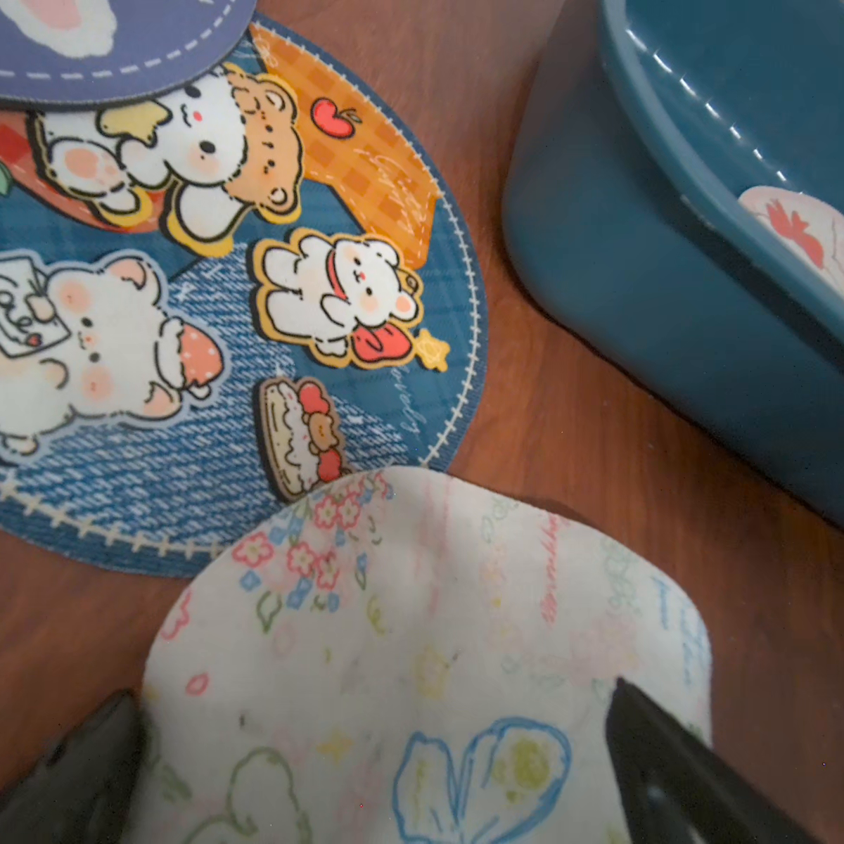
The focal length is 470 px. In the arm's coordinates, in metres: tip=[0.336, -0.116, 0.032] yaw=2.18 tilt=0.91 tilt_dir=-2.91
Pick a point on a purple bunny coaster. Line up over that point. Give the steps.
Purple bunny coaster: pixel (48, 54)
Where the gripper would land: (341, 687)
Offset right in the picture ≈ -0.087 m
Offset up in the picture ≈ 0.144 m
Picture right, in the arm's axes = (cos(yaw), sin(yaw)) = (cos(2.18), sin(2.18)) = (-0.572, 0.820)
Picture up, in the arm's axes = (-sin(yaw), cos(yaw)) = (-0.820, -0.572)
Move = offset right * picture right + offset up * picture up = -0.087 * (-0.572, 0.820) + 0.144 * (-0.820, -0.572) = (-0.068, -0.154) m
Target = tip + move = (0.336, -0.116) + (-0.068, -0.154) = (0.268, -0.270) m
Length of the move = sqrt((-0.068)^2 + (-0.154)^2) = 0.168 m
Lined up before moving (within 0.02 m)? 0.168 >= 0.02, so no
